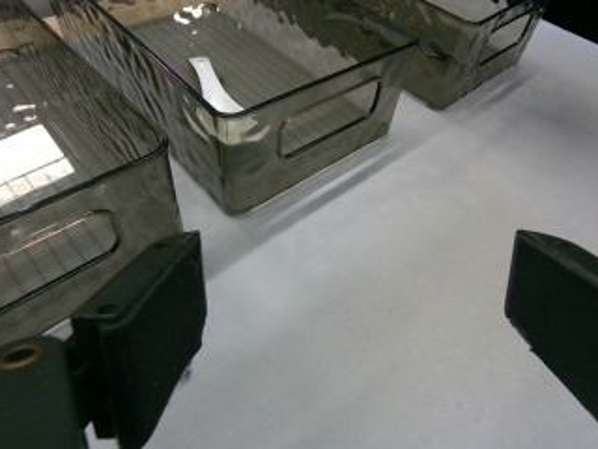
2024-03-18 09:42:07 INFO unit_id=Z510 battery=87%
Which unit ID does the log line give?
The log line gives the unit ID as Z510.
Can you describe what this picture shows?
Three see-through smoky grey bins with handle slots stand on a pale surface, one holding a white spoon-like item, with dark gripper jaws in the foreground.
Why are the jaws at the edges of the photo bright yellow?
They aren't bright yellow; the jaws are black.
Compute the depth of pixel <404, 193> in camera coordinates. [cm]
27.6 centimetres.
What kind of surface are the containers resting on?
They are resting on a plain, flat, whitish surface.
